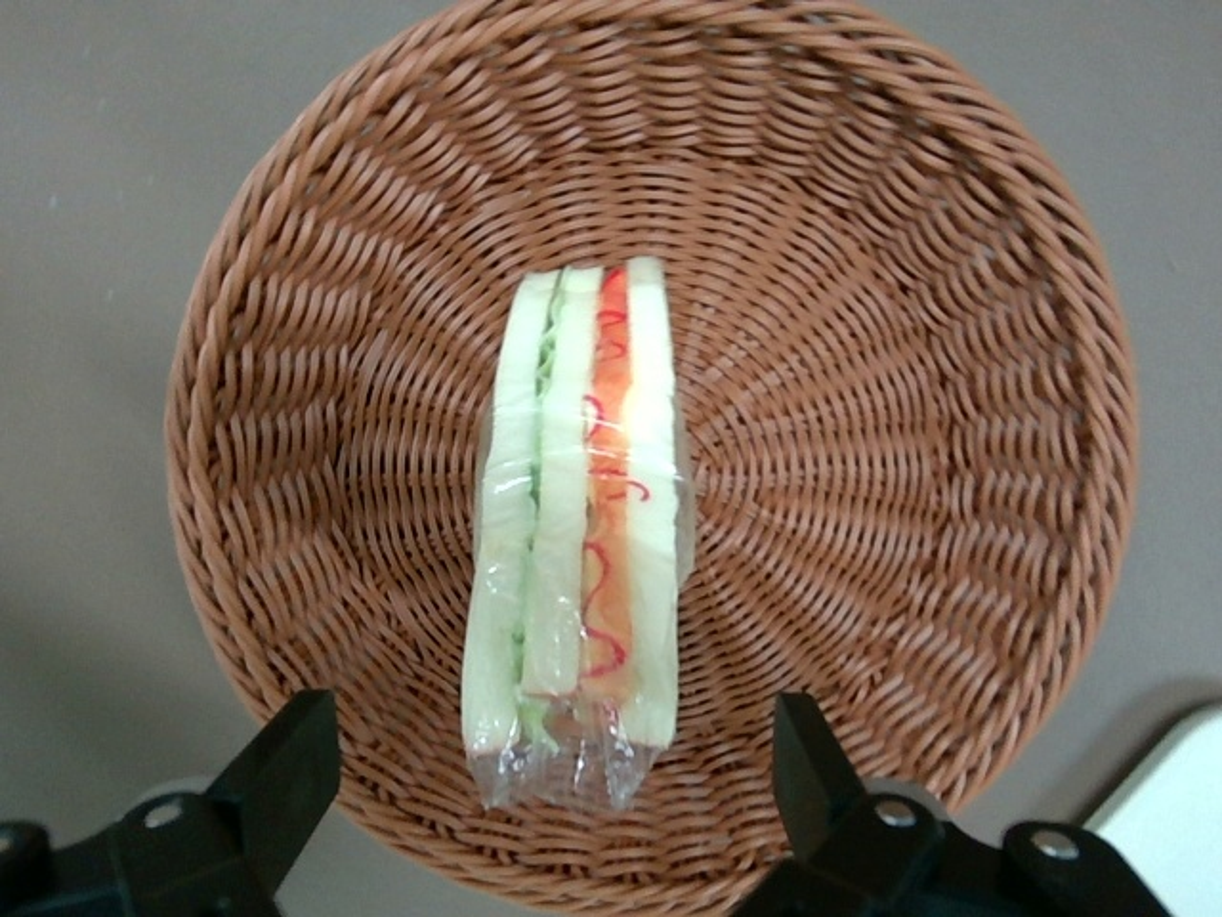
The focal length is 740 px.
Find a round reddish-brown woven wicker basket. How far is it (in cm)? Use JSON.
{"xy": [902, 352], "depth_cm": 25.8}
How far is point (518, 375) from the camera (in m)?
0.21
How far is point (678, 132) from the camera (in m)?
0.24
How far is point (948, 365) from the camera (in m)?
0.26
